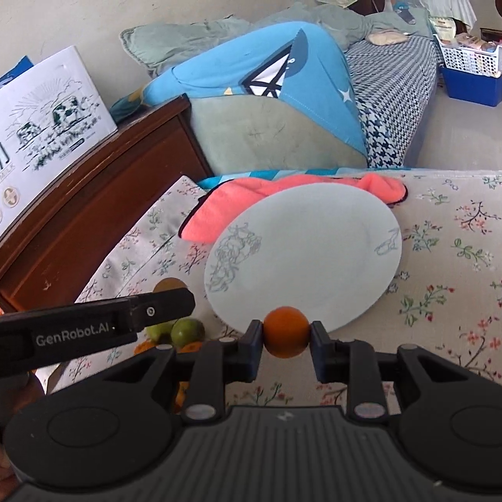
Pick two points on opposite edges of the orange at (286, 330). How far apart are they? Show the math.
True span ≈ 2.5 cm
Opposite edges: (286, 306), (286, 358)
Apparent span = 358 − 306 = 52 px
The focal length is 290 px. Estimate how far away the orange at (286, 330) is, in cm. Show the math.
Depth = focal length × true span ÷ apparent span = 290 × 2.5 ÷ 52 = 13.9 cm
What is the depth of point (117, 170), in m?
0.390
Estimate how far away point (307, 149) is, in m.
0.434
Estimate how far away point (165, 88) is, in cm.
46.4
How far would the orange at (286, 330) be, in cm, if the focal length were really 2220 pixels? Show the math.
Depth = focal length × true span ÷ apparent span = 2220 × 2.5 ÷ 52 = 106.7 cm
